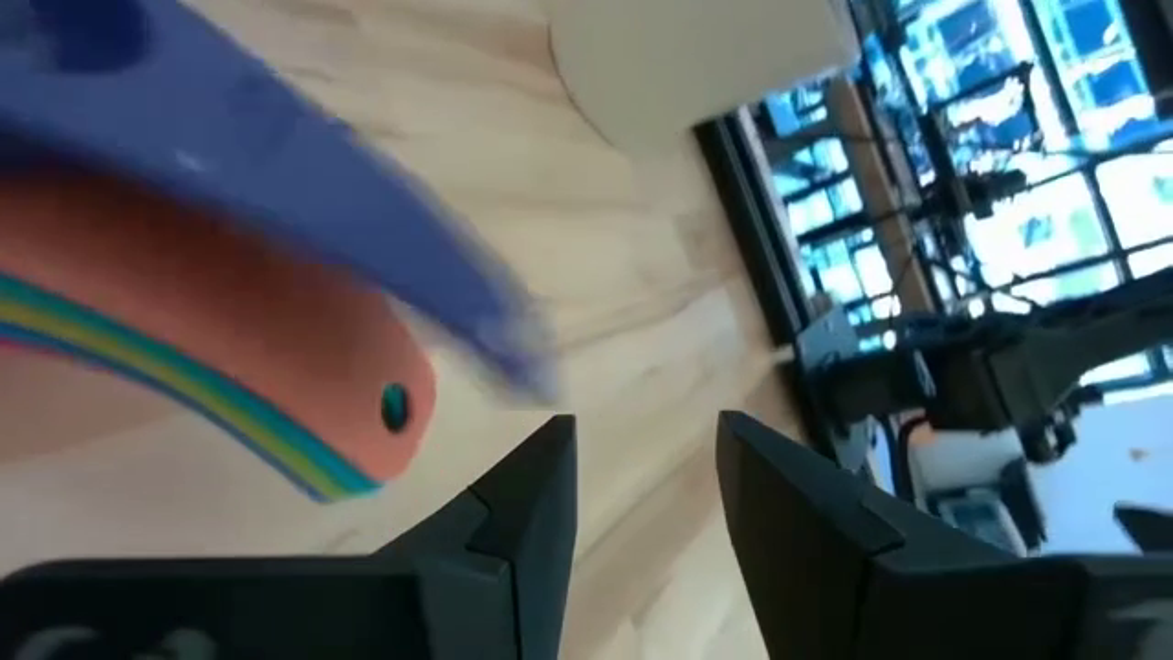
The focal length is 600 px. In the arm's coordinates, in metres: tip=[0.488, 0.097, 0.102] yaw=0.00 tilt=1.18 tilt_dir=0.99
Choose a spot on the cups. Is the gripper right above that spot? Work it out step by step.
Cups: at (241, 374)
Where the gripper would land: (316, 524)
Gap right in the image ≈ -0.054 m
Gap up in the image ≈ 0.005 m
Image right, in the arm's axes = (cos(yaw), sin(yaw)) = (cos(0.00), sin(0.00)) = (1.000, 0.000)
Image up, in the arm's axes = (-sin(yaw), cos(yaw)) = (0.000, 1.000)
Move = gap right * image right + gap up * image up = -0.054 * (1.000, 0.000) + 0.005 * (0.000, 1.000) = (-0.054, 0.005) m
Goal = tip + move = (0.488, 0.097) + (-0.054, 0.005) = (0.434, 0.102) m
Distance to move = sqrt((-0.054)^2 + 0.005^2) = 0.054 m
Lined up (within 0.02 m)? 0.054 >= 0.02, so no
